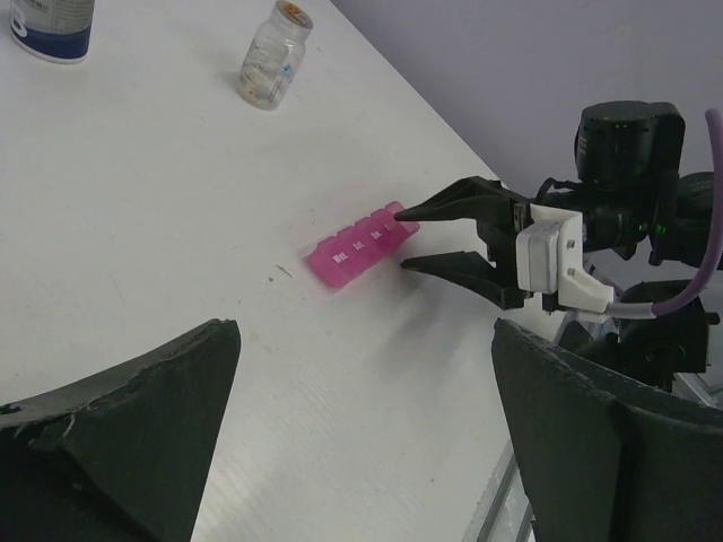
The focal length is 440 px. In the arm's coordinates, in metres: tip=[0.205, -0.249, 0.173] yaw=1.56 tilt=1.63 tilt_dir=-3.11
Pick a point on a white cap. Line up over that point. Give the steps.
White cap: at (289, 19)
Going straight down, the gripper lands at: (216, 469)
Offset right in the picture ≈ -0.057 m, ignoring height (the point only appears right of the landing spot because of the viewpoint)
Offset up in the picture ≈ 0.355 m
Picture right, in the arm's axes = (cos(yaw), sin(yaw)) = (cos(1.56), sin(1.56)) = (0.011, 1.000)
Picture up, in the arm's axes = (-sin(yaw), cos(yaw)) = (-1.000, 0.011)
Move = offset right · picture right + offset up · picture up = -0.057 · (0.011, 1.000) + 0.355 · (-1.000, 0.011) = (-0.356, -0.053) m
New position = tip + move = (0.205, -0.249) + (-0.356, -0.053) = (-0.151, -0.302) m
Distance to move = √((-0.356)² + (-0.053)²) = 0.360 m
Already lined up (within 0.02 m)? 0.360 ≥ 0.02, so no
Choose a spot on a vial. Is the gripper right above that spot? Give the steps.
Vial: at (272, 62)
Going straight down, the gripper lands at: (216, 469)
Offset right in the picture ≈ -0.055 m, ignoring height (the point only appears right of the landing spot because of the viewpoint)
Offset up in the picture ≈ 0.352 m
Picture right, in the arm's axes = (cos(yaw), sin(yaw)) = (cos(1.56), sin(1.56)) = (0.011, 1.000)
Picture up, in the arm's axes = (-sin(yaw), cos(yaw)) = (-1.000, 0.011)
Move = offset right · picture right + offset up · picture up = -0.055 · (0.011, 1.000) + 0.352 · (-1.000, 0.011) = (-0.353, -0.051) m
New position = tip + move = (0.205, -0.249) + (-0.353, -0.051) = (-0.148, -0.300) m
Distance to move = √((-0.353)² + (-0.051)²) = 0.357 m
Lined up (within 0.02 m)? 0.357 ≥ 0.02, so no
